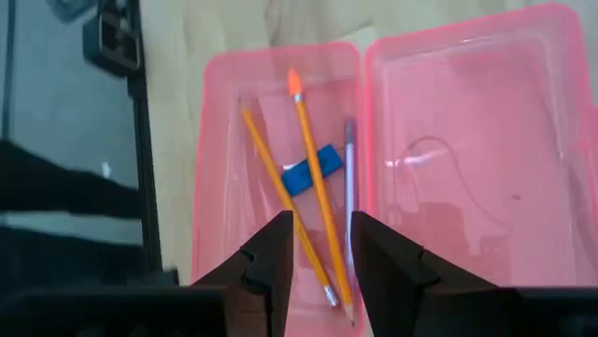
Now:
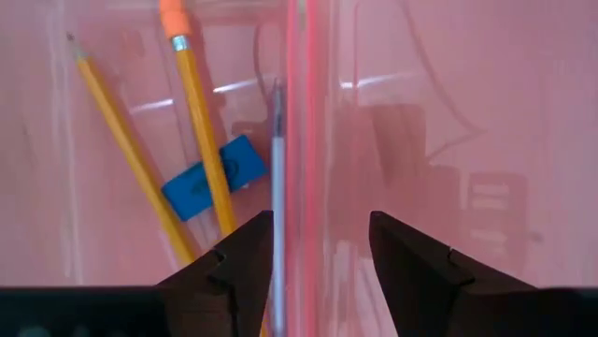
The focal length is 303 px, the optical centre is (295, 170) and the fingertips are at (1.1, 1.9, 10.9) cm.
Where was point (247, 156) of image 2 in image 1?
[331, 155]
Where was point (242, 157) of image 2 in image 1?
[329, 155]
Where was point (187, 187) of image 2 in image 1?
[296, 174]
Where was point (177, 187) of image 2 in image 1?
[290, 174]
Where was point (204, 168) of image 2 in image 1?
[308, 163]
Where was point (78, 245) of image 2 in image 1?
[230, 208]
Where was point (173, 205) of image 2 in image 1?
[286, 186]
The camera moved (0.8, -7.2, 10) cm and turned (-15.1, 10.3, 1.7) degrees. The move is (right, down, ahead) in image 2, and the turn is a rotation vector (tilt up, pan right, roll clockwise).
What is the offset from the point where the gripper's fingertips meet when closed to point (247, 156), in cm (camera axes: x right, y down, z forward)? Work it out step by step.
In image 1: (331, 155)
Lens distortion: small
With the camera's turn undone = (331, 155) rotated by (15.1, -10.3, -1.7) degrees = (275, 72)
Shift in y = 72 - 156 = -84 px
Pixels from centre = 72 - 170 = -98 px
Depth = (focal length * move down - pixels from centre * move ahead) / shift = (303 * (-7.2) - (-98) * 10) / (-84) = (-2181.6 - (-980)) / (-84) = -1201.6 / (-84) = 14.3 cm
Right of the camera = (x - centre x) * depth / focal length = (247 - 295) * 14.3 / 303 = -2.3 cm
Down from the camera = (y - centre y) * depth / focal length = (156 - 170) * 14.3 / 303 = -0.7 cm
Offset = (right, down, depth) - fingertips = (-2.3, -0.7, 14.3) - (1.1, 1.9, 10.9) = (-3.4, -2.6, 3.4) cm
If I closed now, would that point be between the fingertips? no
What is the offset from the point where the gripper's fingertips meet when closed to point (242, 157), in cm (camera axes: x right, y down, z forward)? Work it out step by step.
In image 1: (329, 155)
Lens distortion: small
With the camera's turn undone = (329, 155) rotated by (15.1, -10.3, -1.7) degrees = (273, 72)
Shift in y = 72 - 157 = -85 px
Pixels from centre = 72 - 170 = -98 px
Depth = (focal length * move down - pixels from centre * move ahead) / shift = (303 * (-7.2) - (-98) * 10) / (-85) = (-2181.6 - (-980)) / (-85) = -1201.6 / (-85) = 14.1 cm
Right of the camera = (x - centre x) * depth / focal length = (242 - 295) * 14.1 / 303 = -2.5 cm
Down from the camera = (y - centre y) * depth / focal length = (157 - 170) * 14.1 / 303 = -0.6 cm
Offset = (right, down, depth) - fingertips = (-2.5, -0.6, 14.1) - (1.1, 1.9, 10.9) = (-3.6, -2.5, 3.2) cm
If I closed now, would that point be between the fingertips? no
